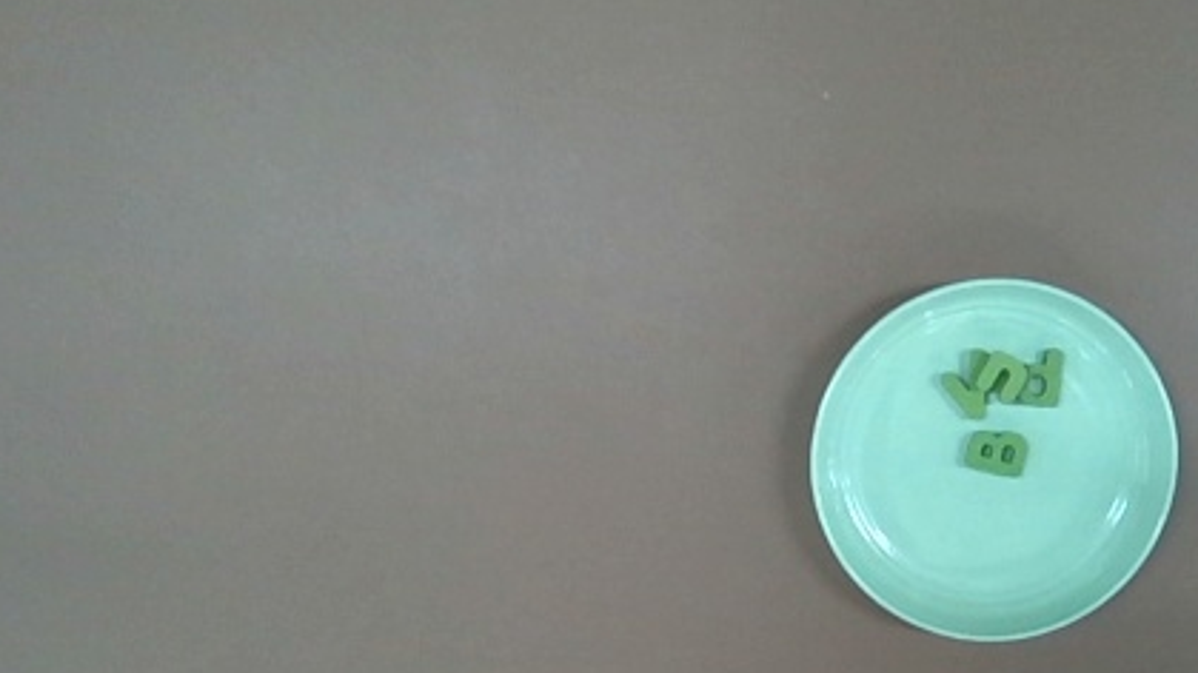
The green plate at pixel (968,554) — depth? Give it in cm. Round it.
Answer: 63 centimetres
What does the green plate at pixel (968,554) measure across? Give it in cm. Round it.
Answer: 20 centimetres
